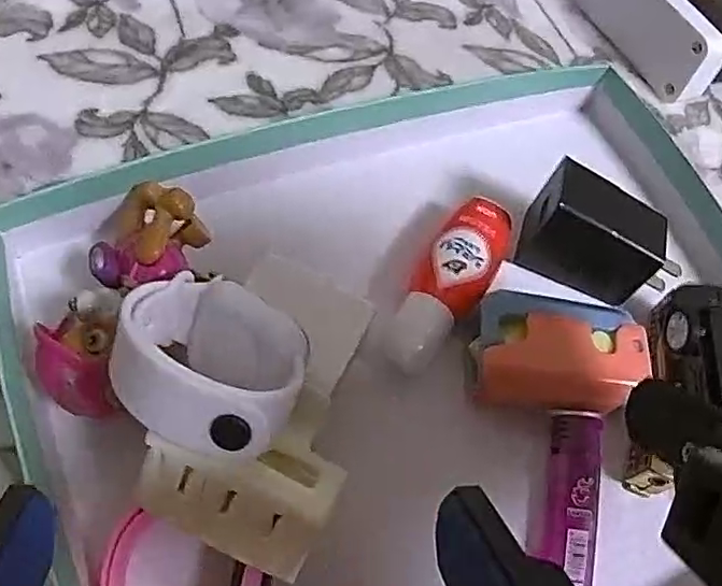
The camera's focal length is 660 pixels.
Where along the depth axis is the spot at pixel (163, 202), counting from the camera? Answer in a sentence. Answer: The spot at pixel (163, 202) appears at a camera distance of 206 mm.
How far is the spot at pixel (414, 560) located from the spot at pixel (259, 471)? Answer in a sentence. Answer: The spot at pixel (414, 560) and the spot at pixel (259, 471) sit about 75 mm from each other.
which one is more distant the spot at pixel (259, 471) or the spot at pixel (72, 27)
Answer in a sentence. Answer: Measured from the camera, the farther of the spot at pixel (259, 471) and the spot at pixel (72, 27) is the spot at pixel (72, 27).
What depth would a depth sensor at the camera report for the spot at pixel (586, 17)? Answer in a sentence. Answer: Seen from the camera, the spot at pixel (586, 17) lies at a depth of 379 mm.
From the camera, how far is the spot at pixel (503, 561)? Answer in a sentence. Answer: The spot at pixel (503, 561) is at a depth of 96 mm.
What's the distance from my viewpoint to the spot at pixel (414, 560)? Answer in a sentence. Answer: The estimated depth of the spot at pixel (414, 560) from the camera is 204 mm.
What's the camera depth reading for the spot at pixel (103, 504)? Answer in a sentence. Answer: The depth of the spot at pixel (103, 504) is 192 mm.
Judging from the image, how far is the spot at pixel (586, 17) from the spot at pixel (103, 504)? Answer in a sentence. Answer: Between the spot at pixel (586, 17) and the spot at pixel (103, 504), the distance is 382 mm.
